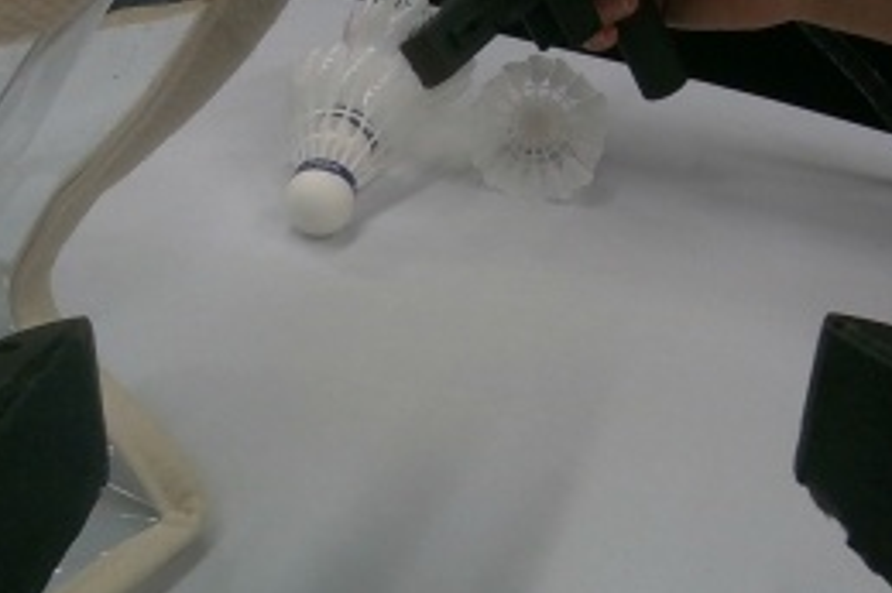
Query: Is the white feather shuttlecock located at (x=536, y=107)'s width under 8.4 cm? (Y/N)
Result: Y.
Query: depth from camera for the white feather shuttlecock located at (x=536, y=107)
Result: Looks like 34.1 cm.
